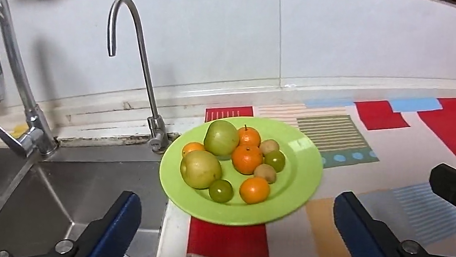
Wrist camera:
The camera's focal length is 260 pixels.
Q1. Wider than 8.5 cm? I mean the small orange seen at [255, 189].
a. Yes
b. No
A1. b. No

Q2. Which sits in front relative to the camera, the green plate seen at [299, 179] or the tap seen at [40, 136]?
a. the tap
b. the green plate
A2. b. the green plate

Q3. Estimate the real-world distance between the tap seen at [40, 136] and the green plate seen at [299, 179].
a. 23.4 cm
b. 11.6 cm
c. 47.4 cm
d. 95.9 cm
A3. c. 47.4 cm

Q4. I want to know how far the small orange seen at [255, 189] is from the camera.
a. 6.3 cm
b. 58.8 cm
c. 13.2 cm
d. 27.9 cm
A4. d. 27.9 cm

